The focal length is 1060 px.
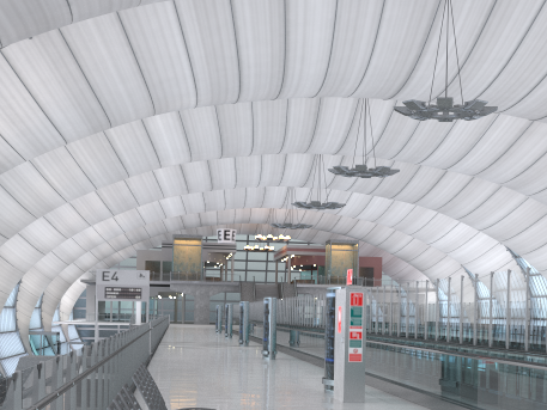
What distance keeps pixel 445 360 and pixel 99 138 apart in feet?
158

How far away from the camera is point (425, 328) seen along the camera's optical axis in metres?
23.0

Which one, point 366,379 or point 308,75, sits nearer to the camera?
point 366,379

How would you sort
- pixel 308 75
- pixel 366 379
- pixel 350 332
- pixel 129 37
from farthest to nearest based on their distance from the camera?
pixel 308 75 > pixel 129 37 > pixel 366 379 > pixel 350 332

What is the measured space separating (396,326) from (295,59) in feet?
71.7

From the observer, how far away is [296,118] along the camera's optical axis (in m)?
63.3

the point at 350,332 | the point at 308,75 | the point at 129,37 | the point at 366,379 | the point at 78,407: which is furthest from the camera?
the point at 308,75

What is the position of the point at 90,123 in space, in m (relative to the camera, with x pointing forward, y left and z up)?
(47.74, 8.01, 3.52)

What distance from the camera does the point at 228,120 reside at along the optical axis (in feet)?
206

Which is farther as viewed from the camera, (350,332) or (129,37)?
(129,37)

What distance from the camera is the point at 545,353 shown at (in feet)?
48.2

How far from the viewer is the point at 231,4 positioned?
42.3m

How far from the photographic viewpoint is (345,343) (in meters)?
16.7

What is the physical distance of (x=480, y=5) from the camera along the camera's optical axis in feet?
142

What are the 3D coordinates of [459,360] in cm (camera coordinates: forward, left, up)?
(1457, -259, -216)

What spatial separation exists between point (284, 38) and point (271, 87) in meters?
4.51

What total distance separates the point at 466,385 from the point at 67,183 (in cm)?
5228

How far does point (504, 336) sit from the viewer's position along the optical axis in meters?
17.4

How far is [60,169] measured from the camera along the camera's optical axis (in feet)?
205

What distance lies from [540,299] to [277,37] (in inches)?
1179

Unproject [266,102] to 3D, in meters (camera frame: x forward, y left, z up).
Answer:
(61.63, 0.37, 5.83)

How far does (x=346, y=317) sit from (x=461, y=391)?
9.42ft
